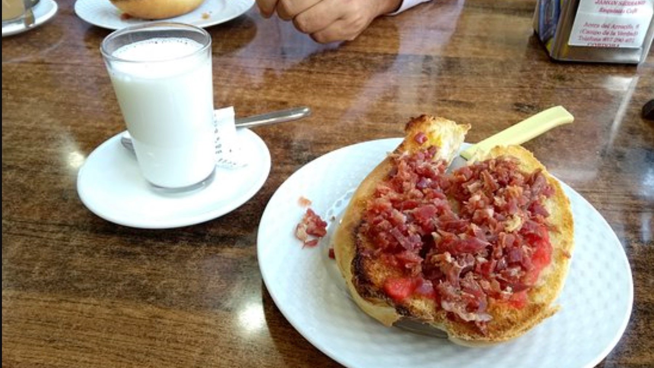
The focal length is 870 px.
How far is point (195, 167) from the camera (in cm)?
54.9
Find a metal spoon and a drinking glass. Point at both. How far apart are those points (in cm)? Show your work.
Metal spoon: pixel (248, 121), depth ≈ 60.7 cm
Drinking glass: pixel (165, 100), depth ≈ 51.7 cm
Difference in the image plane ≈ 4.2 cm
Depth difference = 60.7 − 51.7 = 9.0 cm
Distance = √(difference in the image plane² + depth difference²) = √(4.2² + 9.0²) = 9.9 cm
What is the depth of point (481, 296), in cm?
44.8
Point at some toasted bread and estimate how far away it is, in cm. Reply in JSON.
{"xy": [428, 306], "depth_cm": 44.9}
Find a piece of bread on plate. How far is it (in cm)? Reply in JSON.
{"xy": [457, 238], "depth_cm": 46.0}
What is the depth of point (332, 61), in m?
0.730
